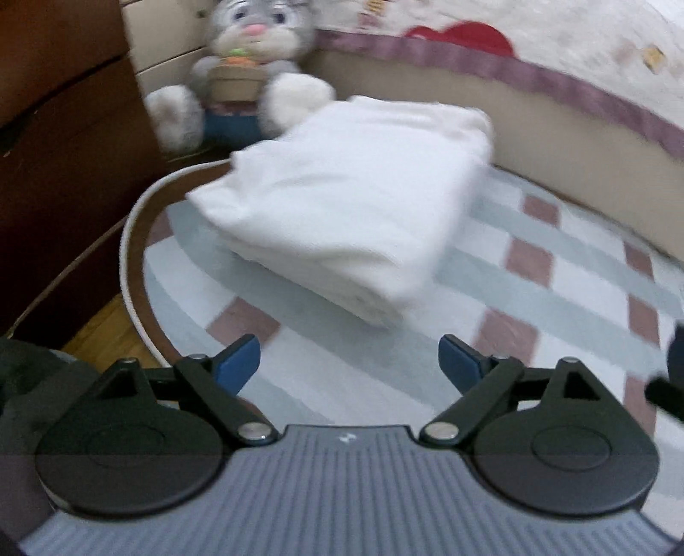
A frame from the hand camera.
the clothes near column 346, row 210 camera depth: 27.5 cm
the wood floor near column 107, row 329 or the surface at column 355, row 69 nearer camera: the wood floor near column 107, row 329
viewer distance to the surface at column 426, row 353: 28.8 cm
the surface at column 440, row 223 observed depth: 27.8 cm
